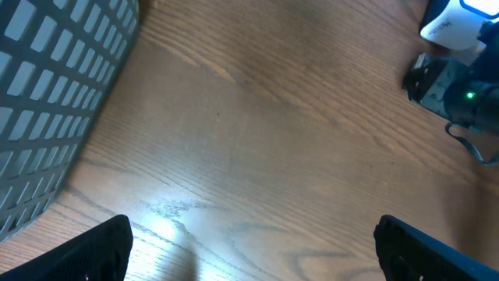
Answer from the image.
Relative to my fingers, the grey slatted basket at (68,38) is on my left.
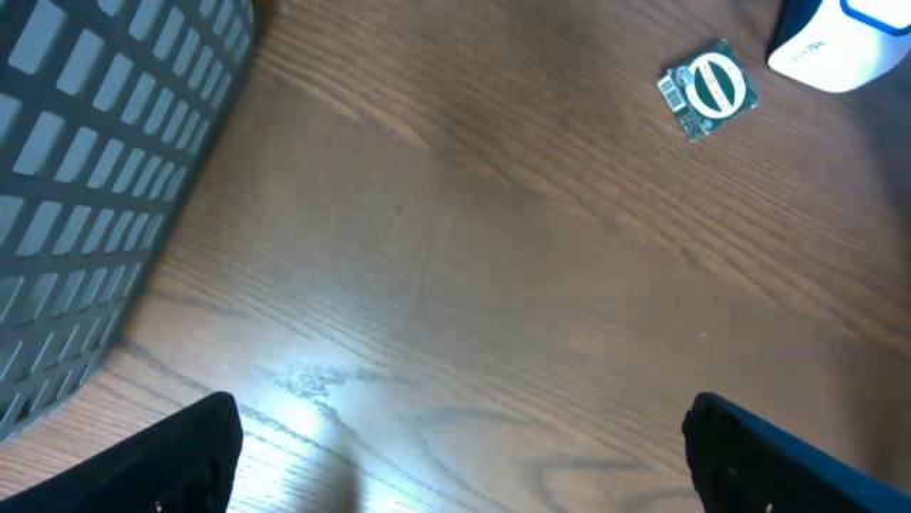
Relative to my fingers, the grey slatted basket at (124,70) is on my left.
